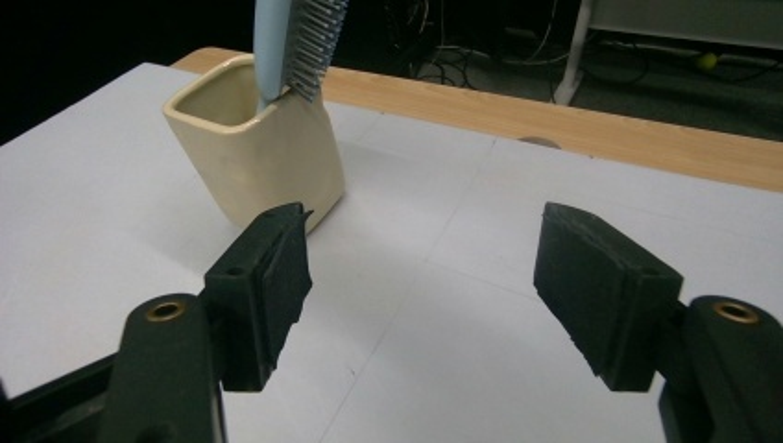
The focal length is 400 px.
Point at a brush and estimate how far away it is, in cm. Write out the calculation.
Location: (298, 23)
Edge pixels: (255, 55), (331, 55)
Apparent span = 331 - 255 = 76 px
True span ≈ 4.1 cm
Depth = focal length * true span / apparent span = 400 * 4.1 / 76 = 21.6 cm
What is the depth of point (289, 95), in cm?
24.0
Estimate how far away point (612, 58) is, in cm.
171.2
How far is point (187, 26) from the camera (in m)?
1.250
